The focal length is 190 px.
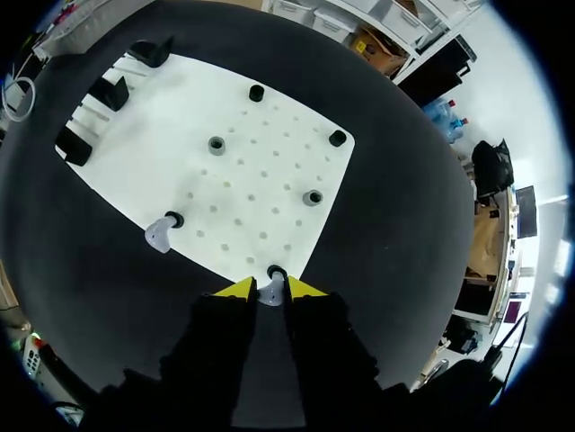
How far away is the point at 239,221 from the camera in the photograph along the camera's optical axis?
0.429 ft

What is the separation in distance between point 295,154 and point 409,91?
1.785 metres

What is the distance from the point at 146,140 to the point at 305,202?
137 millimetres

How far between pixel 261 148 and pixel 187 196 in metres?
0.066

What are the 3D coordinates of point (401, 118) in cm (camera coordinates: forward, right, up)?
(19.6, 17.0, 12.5)

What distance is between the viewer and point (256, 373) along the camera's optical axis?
4.86 inches

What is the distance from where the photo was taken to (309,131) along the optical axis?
152 mm

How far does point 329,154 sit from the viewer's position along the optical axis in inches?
6.05

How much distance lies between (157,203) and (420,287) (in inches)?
11.45

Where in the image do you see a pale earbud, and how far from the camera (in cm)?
(271,290), 9.9 cm

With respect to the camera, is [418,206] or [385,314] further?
[418,206]

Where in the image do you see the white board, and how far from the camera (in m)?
(243, 180), 0.134 m

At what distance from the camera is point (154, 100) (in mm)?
123

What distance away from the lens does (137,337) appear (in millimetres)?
104

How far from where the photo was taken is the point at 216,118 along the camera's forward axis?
135 millimetres

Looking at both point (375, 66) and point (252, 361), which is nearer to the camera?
point (252, 361)

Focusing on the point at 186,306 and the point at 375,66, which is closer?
the point at 186,306

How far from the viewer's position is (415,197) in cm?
18.3

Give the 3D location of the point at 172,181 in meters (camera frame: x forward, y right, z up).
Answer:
(0.122, -0.076, 0.021)
